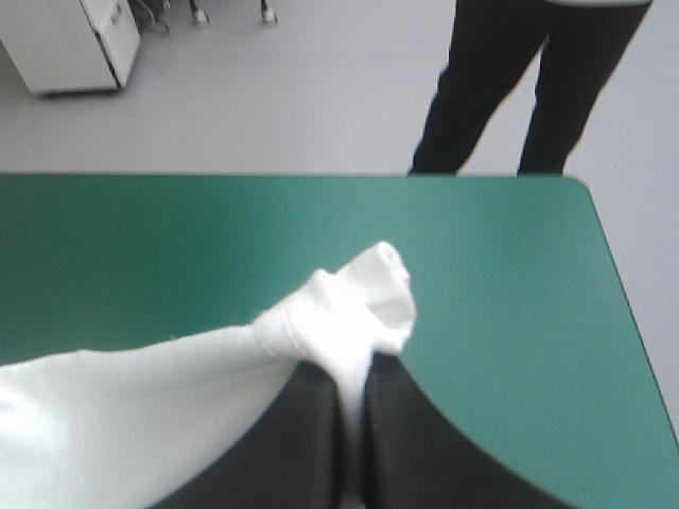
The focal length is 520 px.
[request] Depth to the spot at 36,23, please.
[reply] The spot at 36,23 sits 197.6 centimetres from the camera.
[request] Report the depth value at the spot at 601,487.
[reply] The distance from the camera to the spot at 601,487 is 50.6 centimetres.
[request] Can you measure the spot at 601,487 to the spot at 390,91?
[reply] Measured point to point, the spot at 601,487 and the spot at 390,91 are 181.1 centimetres apart.
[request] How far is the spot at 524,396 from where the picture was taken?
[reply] From where the picture was taken, the spot at 524,396 is about 56.4 centimetres away.
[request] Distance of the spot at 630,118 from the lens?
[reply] The z-distance from the camera to the spot at 630,118 is 191.3 centimetres.
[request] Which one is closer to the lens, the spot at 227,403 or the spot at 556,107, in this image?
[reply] Checking the spot at 227,403 against the spot at 556,107, the one with less depth is the spot at 227,403.
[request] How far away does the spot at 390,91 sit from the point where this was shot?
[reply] Measured from the camera, the spot at 390,91 is 212.6 centimetres away.
